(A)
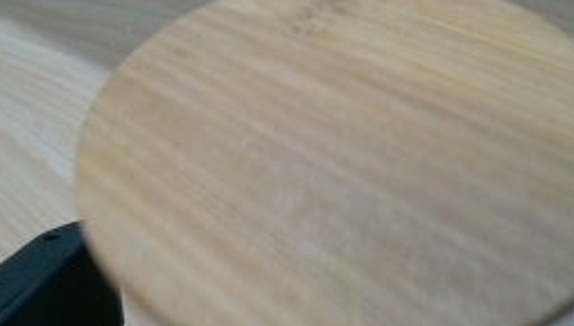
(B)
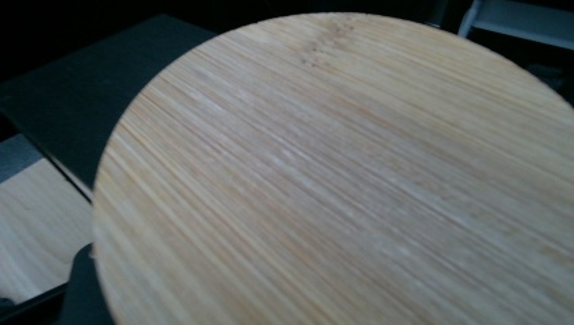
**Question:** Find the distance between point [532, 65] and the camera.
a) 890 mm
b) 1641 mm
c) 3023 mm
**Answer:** b

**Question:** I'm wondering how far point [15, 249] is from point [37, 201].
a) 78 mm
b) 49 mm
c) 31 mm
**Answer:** a

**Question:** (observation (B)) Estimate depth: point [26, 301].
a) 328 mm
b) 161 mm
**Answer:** a

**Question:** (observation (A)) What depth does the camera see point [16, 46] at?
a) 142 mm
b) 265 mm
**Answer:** b

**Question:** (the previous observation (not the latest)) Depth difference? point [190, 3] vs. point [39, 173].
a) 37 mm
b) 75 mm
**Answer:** b

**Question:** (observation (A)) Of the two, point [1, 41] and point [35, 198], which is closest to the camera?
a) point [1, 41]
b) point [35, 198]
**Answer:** b

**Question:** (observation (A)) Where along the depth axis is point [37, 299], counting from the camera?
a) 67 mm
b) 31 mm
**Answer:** a

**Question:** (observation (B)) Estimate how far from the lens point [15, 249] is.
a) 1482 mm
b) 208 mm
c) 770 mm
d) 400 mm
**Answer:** d

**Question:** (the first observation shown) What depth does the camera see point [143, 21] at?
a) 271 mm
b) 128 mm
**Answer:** a

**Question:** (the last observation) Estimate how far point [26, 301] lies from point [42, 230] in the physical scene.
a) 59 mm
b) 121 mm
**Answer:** b

